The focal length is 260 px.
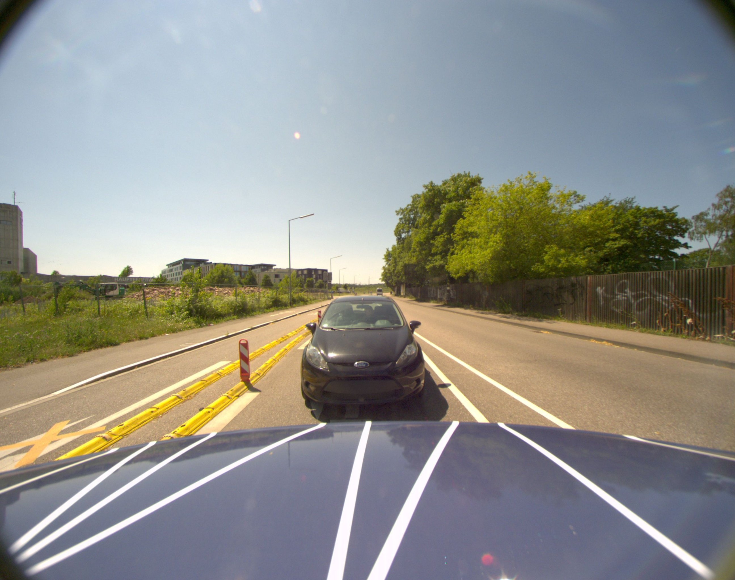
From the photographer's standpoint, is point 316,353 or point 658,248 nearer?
point 316,353

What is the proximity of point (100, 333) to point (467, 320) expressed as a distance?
15714 mm

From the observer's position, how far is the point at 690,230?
4815 cm

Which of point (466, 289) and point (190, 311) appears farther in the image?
point (466, 289)

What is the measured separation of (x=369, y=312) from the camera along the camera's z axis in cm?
449

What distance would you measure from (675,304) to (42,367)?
659 inches

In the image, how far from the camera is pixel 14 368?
5434mm

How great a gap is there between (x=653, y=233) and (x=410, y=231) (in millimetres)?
44061

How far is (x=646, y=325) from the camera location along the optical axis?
8801mm

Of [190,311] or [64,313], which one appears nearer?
[190,311]

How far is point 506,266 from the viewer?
48.5 feet

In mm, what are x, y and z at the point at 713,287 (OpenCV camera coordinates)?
(9587, -153, 7180)

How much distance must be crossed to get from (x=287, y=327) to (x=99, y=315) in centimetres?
1079

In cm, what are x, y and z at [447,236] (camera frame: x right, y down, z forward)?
(667, -485, 2200)

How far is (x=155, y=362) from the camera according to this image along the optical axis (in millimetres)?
6298

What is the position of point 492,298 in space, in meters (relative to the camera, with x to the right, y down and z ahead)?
(8.65, 0.39, 18.11)

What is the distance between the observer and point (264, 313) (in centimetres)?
1802

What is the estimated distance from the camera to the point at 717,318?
710cm

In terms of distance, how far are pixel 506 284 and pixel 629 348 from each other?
966cm

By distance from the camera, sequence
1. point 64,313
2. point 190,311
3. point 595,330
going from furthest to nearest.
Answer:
point 64,313, point 190,311, point 595,330

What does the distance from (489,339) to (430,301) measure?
2179cm

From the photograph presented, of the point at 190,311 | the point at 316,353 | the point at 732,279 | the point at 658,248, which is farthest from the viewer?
the point at 658,248

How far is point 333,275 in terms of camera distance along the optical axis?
4643cm
